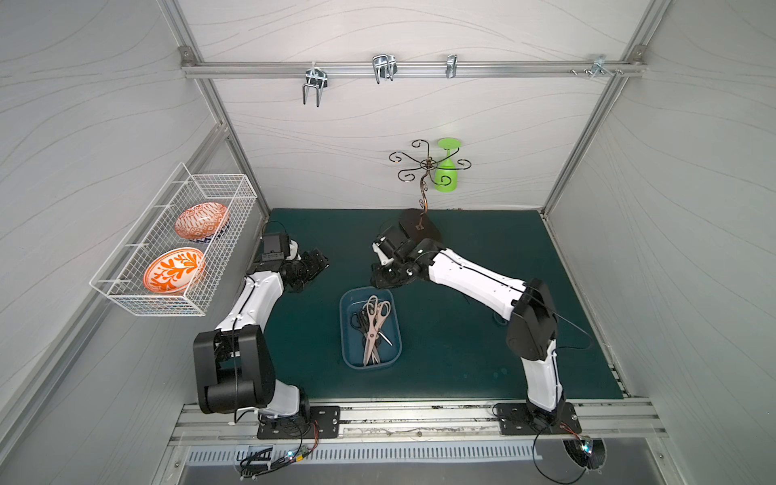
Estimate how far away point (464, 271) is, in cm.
57.3
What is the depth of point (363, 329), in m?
0.885
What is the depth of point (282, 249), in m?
0.721
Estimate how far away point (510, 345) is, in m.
0.548
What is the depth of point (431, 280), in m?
0.625
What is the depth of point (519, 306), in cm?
49.6
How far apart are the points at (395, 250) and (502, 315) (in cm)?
26.2
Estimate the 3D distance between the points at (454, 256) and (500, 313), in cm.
13.7
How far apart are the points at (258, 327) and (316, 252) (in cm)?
39.1
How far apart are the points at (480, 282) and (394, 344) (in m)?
0.424
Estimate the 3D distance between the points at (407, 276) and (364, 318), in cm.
35.0
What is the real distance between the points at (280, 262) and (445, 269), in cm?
35.6
